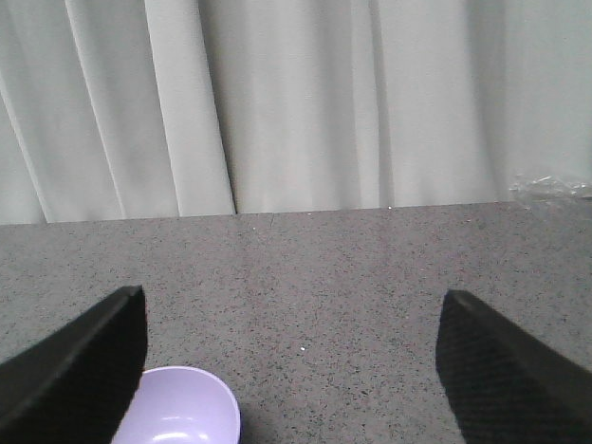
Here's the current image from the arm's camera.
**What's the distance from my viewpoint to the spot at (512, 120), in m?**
0.707

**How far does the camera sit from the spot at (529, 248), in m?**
0.618

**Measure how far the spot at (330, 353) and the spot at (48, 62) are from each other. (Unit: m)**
0.576

